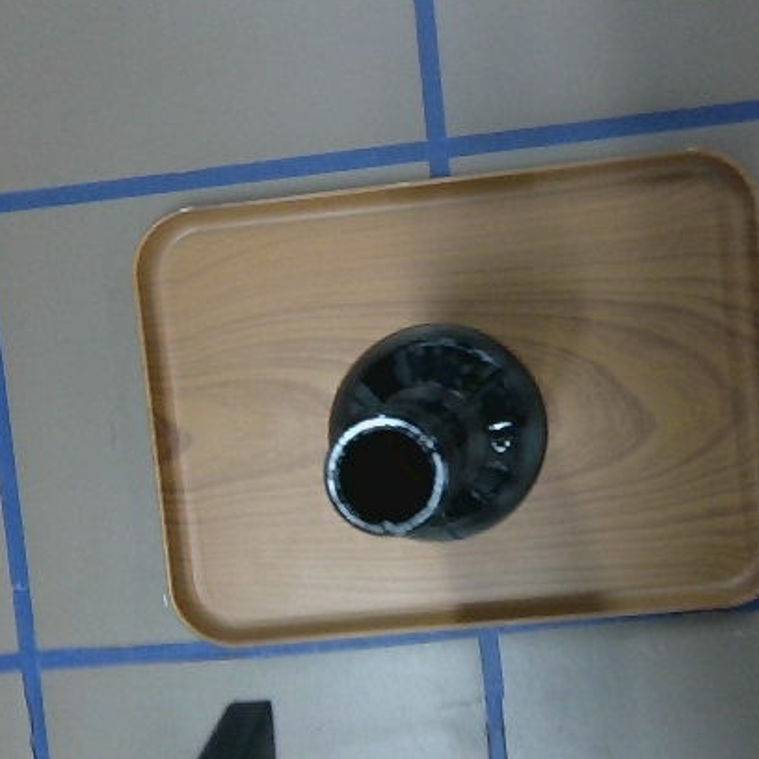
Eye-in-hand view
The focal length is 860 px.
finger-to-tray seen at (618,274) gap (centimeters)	30.0
